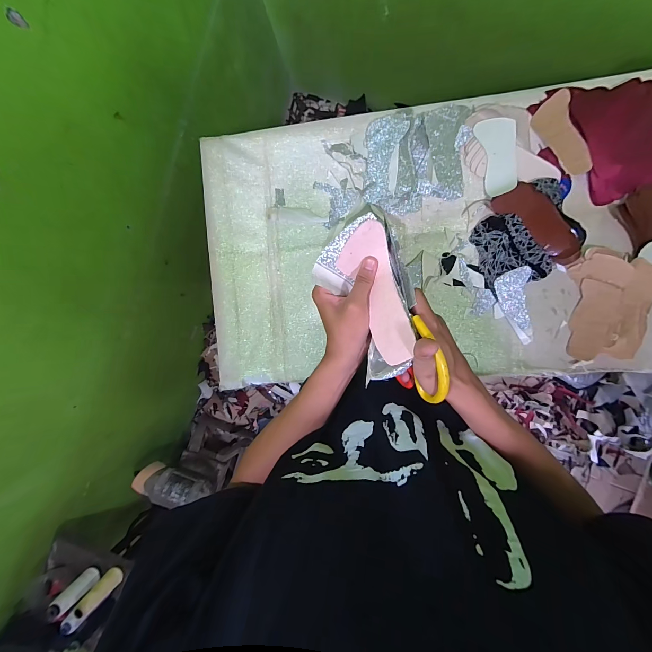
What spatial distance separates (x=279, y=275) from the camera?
2.422ft

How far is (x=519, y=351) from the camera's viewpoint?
2.211 ft

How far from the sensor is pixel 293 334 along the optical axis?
742mm

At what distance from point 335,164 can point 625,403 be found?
161.4cm

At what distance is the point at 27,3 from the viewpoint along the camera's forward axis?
47.3 centimetres

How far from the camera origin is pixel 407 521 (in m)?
0.278

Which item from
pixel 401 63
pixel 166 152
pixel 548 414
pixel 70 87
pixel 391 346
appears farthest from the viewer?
pixel 548 414

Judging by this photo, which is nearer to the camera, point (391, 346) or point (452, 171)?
point (391, 346)

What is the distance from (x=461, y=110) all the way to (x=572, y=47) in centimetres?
59.8

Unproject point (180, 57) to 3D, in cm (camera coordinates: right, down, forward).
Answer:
(-37.5, -69.1, 77.2)

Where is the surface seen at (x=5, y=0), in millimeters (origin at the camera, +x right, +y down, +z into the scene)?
(-482, -489, 451)

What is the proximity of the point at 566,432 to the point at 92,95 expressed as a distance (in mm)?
1964

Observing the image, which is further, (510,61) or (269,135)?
(510,61)

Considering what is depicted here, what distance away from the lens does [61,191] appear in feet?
2.051

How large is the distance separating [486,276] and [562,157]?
281mm

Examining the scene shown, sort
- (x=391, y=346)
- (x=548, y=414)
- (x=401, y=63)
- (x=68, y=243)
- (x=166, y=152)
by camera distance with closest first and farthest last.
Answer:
1. (x=391, y=346)
2. (x=68, y=243)
3. (x=166, y=152)
4. (x=401, y=63)
5. (x=548, y=414)

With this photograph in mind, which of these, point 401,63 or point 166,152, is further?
point 401,63

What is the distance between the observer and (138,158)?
0.763m

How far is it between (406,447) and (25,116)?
80.2cm

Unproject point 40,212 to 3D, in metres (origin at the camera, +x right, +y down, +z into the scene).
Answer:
(-0.574, -0.228, 0.602)

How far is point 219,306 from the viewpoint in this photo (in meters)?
0.743

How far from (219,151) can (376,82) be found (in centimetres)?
93.0

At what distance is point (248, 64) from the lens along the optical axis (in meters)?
1.053
